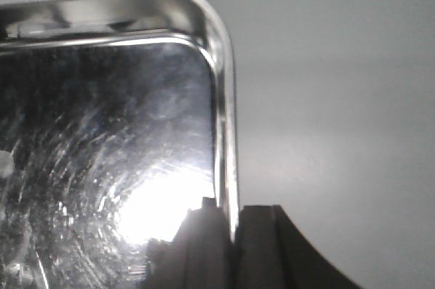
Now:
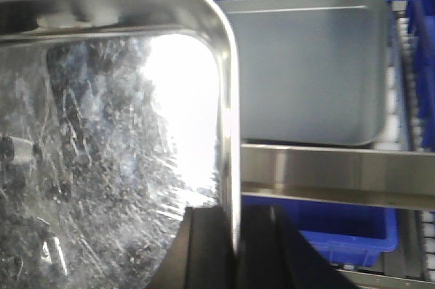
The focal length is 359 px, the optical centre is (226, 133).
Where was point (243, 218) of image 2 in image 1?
[242, 217]
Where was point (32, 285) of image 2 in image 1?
out of view
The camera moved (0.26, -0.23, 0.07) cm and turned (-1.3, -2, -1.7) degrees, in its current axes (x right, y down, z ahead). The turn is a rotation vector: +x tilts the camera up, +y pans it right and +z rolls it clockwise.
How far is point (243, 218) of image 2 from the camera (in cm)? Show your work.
In image 1: (242, 217)
Lens distortion: small
Without the rotation = (242, 217) rotated by (1.3, 2, 1.7) degrees = (252, 209)
Parallax in x = 252 - 243 = 9 px, too small to triangulate
Estimated depth: about 10.2 cm
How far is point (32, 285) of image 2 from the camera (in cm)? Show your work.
In image 1: out of view, so can't triangulate
Estimated depth: about 15.4 cm
